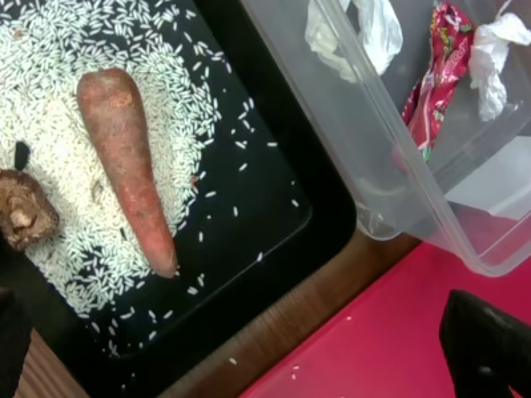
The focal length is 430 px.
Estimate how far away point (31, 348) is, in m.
0.253
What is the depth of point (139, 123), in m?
0.237
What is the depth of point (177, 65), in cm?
27.0
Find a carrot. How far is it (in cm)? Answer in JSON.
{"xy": [108, 93], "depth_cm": 22.6}
